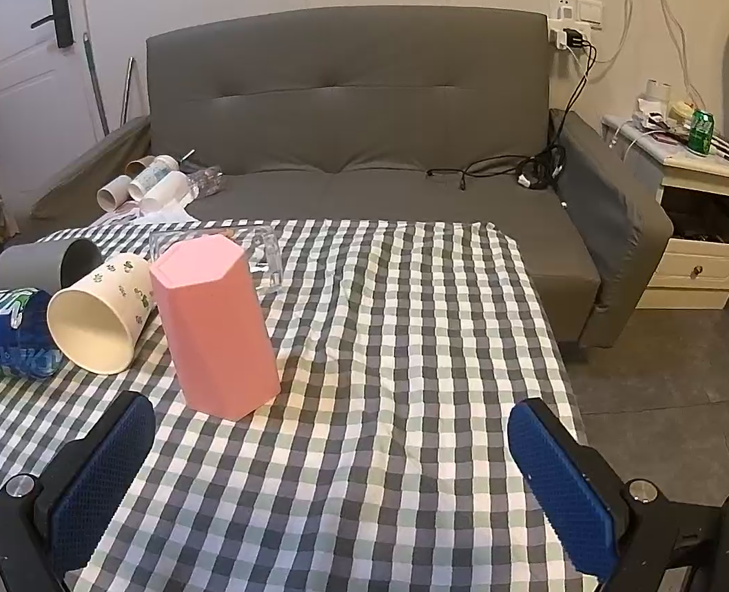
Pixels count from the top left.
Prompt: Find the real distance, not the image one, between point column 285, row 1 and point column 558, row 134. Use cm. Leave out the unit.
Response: 84.6

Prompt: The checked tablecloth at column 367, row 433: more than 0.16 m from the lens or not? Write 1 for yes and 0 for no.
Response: 1

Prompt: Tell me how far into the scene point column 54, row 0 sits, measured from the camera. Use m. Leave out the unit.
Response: 0.942

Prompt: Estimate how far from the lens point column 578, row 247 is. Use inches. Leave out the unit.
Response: 31.0

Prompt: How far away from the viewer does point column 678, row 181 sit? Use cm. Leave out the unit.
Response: 81.3

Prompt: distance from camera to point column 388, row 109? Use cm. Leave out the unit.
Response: 103.5

